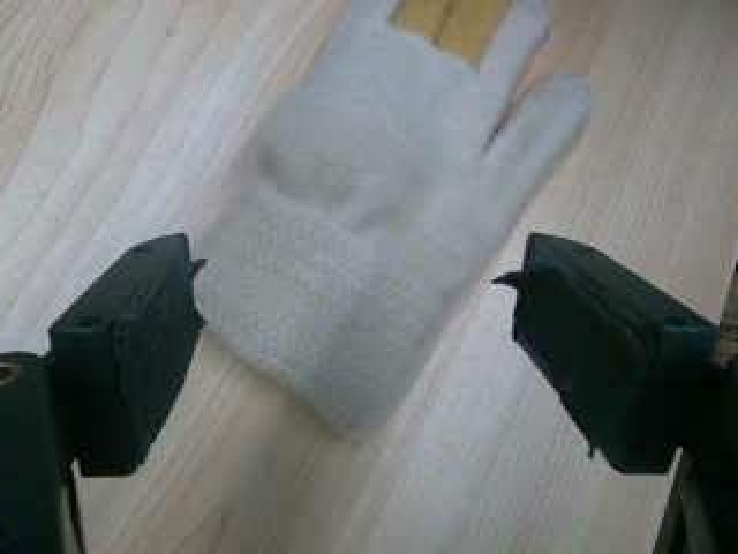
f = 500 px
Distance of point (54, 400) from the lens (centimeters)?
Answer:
It's 6 cm away.
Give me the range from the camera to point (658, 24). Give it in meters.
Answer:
Depth: 0.23 m.
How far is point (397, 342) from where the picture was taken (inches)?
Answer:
Close to 6 in.
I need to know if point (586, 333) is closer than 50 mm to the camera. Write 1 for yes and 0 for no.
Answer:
0
